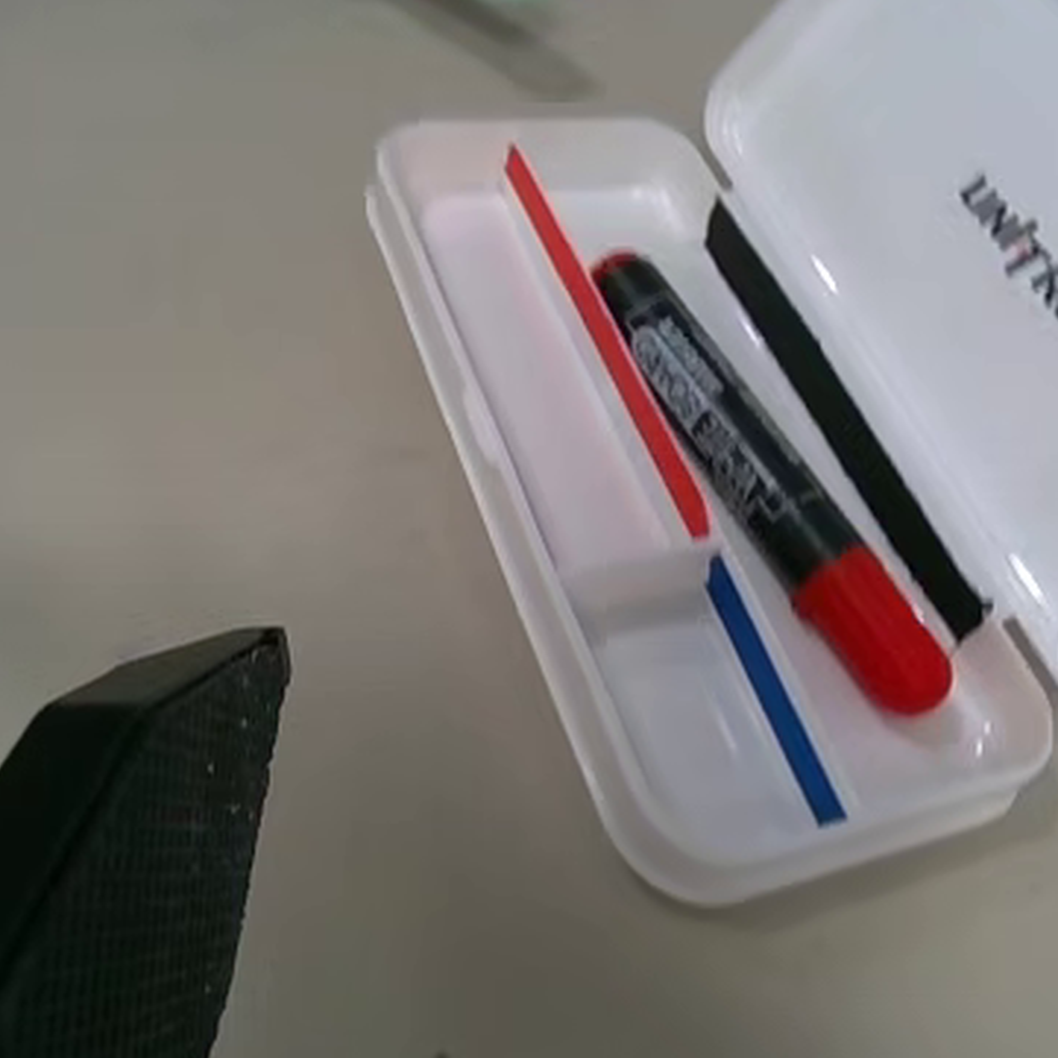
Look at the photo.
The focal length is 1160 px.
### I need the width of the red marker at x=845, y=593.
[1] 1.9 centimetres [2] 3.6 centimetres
1

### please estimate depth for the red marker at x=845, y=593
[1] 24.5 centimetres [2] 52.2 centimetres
1

